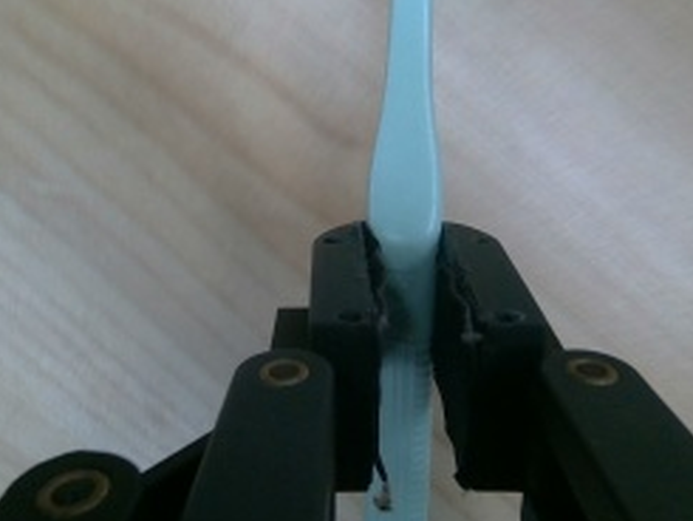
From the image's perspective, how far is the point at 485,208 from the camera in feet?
0.418

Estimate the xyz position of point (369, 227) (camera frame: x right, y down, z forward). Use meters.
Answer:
(0.004, -0.005, 0.098)

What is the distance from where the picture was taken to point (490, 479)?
0.080 meters

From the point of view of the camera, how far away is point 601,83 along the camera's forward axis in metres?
0.123

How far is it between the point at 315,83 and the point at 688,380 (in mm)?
102

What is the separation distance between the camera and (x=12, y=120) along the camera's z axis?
0.413 ft

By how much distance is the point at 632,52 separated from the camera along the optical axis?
4.80 inches

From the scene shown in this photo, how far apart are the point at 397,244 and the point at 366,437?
0.100 ft

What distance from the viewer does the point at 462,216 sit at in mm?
128

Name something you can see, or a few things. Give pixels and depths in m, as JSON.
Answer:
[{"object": "toothbrush", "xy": [405, 117], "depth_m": 0.094}]

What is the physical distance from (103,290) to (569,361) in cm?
9.8

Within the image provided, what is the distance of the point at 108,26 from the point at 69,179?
0.106 ft

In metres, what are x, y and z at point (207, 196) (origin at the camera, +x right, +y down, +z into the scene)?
(-0.029, -0.013, 0.128)

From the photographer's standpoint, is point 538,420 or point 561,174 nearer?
point 538,420

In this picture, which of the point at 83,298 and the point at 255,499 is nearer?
the point at 255,499

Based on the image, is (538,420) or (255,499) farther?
(538,420)

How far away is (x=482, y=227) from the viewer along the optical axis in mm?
128

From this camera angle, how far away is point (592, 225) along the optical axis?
0.128 meters
